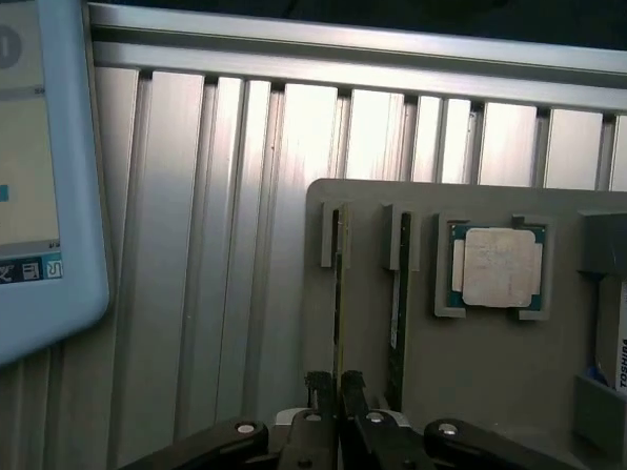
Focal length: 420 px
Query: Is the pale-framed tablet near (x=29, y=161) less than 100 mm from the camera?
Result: no
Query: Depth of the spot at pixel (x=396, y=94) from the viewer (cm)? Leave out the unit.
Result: 24.9
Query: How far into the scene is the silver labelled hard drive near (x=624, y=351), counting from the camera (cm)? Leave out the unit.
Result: 21.7
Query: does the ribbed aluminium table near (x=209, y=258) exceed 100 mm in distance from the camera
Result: yes
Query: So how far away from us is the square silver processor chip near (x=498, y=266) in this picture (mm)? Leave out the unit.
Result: 230
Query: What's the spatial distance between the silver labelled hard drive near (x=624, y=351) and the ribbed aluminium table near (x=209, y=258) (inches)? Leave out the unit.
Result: 9.1
